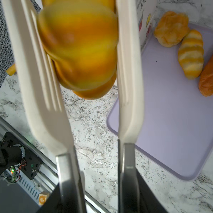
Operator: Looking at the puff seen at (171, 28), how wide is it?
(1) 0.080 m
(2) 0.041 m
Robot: 1
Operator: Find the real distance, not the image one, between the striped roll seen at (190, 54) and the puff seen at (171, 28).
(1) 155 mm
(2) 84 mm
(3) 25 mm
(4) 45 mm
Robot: 2
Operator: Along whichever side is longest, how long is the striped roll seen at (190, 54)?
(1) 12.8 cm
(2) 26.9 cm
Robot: 1
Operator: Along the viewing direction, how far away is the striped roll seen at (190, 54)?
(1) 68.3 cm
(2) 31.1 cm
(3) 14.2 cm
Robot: 2
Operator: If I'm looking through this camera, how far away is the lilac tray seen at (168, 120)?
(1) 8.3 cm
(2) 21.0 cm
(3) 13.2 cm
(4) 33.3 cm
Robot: 4
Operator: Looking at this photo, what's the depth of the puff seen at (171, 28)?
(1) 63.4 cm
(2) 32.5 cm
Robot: 2
